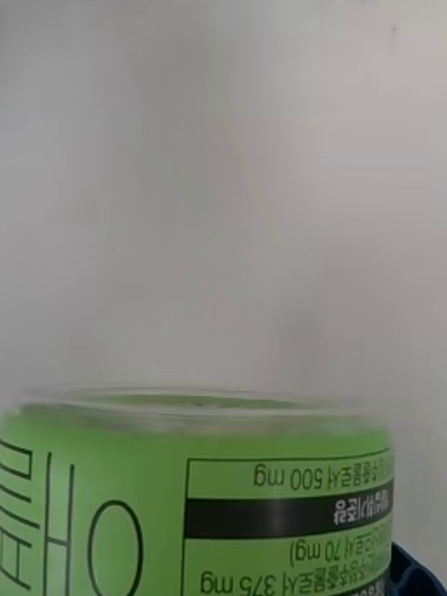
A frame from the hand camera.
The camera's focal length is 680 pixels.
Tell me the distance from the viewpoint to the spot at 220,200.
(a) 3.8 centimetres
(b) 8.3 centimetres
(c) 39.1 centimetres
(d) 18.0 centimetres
(d) 18.0 centimetres
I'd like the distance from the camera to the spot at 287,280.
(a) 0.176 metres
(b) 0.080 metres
(a) 0.176 metres
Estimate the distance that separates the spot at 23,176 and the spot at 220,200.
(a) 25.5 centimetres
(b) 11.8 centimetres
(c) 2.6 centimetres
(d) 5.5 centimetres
(d) 5.5 centimetres
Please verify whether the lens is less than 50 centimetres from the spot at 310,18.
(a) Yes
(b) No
(a) Yes
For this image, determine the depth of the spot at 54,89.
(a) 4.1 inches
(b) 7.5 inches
(b) 7.5 inches
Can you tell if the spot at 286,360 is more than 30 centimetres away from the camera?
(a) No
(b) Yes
(a) No
